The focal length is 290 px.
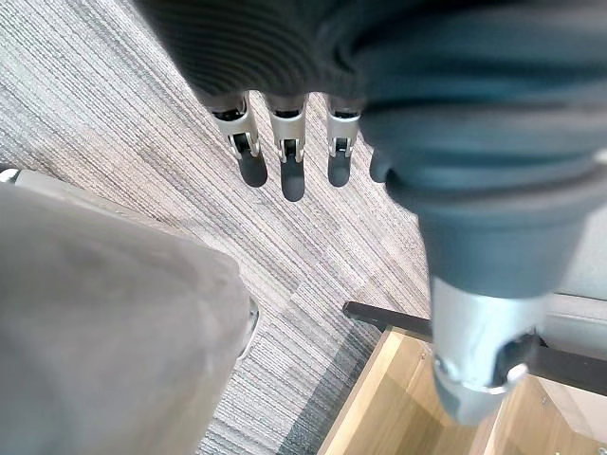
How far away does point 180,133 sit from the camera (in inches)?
15.11

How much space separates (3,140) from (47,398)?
1.107ft

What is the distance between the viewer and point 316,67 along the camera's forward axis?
0.07 meters

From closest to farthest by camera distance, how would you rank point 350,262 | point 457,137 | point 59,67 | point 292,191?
point 457,137, point 292,191, point 59,67, point 350,262

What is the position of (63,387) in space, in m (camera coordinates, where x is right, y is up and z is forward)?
(-0.101, -0.062, 0.116)

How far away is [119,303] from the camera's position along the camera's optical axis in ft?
0.41

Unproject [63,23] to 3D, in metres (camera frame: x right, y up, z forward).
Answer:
(-0.285, 0.244, 0.324)

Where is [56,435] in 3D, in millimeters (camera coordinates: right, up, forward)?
(-94, -74, 104)

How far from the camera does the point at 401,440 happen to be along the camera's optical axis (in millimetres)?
413

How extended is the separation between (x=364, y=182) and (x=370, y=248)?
12.8 cm

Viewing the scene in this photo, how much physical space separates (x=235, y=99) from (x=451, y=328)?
10.3 cm

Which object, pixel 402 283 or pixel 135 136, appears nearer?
pixel 135 136

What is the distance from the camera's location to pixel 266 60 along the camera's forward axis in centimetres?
7.0

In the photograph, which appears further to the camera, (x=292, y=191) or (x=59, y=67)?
(x=59, y=67)

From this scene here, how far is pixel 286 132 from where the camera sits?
0.13m

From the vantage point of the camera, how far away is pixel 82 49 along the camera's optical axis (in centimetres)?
33.3

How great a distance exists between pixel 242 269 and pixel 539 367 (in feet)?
1.18

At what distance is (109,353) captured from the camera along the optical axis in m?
0.11

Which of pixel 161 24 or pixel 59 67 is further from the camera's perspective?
pixel 59 67

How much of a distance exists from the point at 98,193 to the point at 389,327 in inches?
16.51

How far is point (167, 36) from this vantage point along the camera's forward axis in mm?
69

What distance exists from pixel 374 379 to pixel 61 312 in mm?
384

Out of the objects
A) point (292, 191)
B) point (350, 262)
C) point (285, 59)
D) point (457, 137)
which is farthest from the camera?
point (350, 262)
